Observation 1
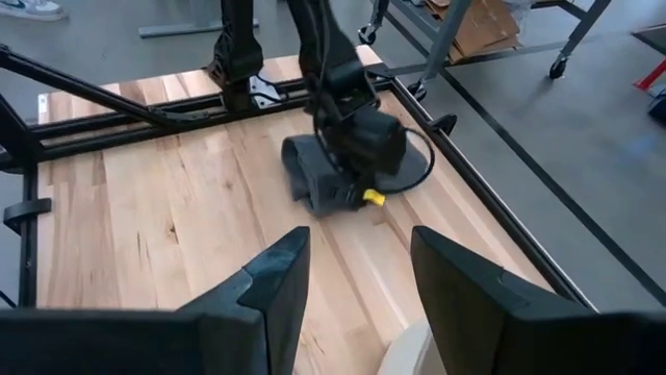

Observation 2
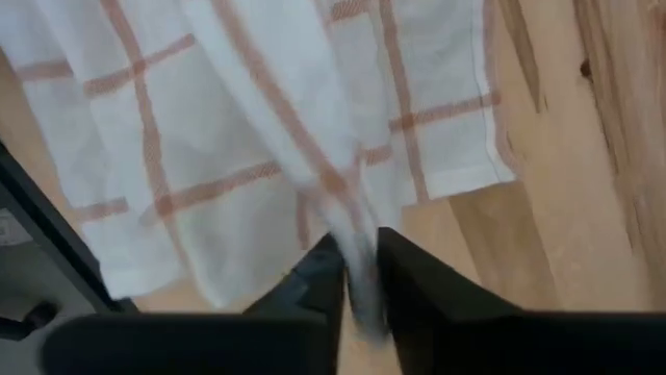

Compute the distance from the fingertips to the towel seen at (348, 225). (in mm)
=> ~15 millimeters
